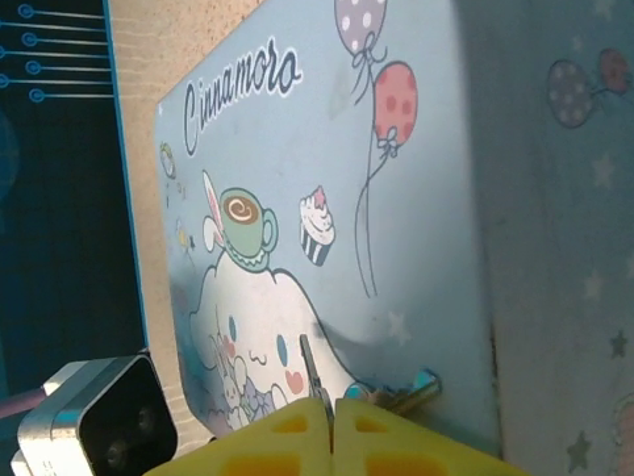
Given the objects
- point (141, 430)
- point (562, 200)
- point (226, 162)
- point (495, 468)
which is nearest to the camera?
point (495, 468)

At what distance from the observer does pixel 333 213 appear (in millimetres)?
104

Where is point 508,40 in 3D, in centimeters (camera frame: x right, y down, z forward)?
(3.0, -3.1, 7.9)

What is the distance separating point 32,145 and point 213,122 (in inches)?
25.10

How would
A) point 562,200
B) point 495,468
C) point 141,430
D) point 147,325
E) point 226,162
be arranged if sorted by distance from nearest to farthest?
point 495,468, point 562,200, point 226,162, point 141,430, point 147,325

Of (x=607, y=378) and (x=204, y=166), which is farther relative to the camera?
(x=204, y=166)

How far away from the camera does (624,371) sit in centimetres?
9.5

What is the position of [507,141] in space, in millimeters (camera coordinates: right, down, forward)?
(29, -15, 78)

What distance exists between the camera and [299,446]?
73 millimetres

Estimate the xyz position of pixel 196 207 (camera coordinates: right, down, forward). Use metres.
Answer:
(-0.040, -0.010, 0.172)

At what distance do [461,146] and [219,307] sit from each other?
110 mm

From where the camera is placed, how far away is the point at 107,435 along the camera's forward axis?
16.8cm

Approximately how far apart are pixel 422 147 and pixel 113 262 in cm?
71.9

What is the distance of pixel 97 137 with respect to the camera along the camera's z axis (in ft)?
2.365

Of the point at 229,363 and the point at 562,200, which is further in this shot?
the point at 229,363

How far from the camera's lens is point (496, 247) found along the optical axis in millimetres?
76

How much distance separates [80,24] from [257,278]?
716 millimetres

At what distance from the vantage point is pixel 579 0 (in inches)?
3.50

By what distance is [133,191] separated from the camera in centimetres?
64.8

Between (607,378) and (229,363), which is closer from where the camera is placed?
(607,378)

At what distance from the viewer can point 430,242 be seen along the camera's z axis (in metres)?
0.083

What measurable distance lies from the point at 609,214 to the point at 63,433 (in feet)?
0.527

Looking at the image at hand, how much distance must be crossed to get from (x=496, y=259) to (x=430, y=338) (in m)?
0.018
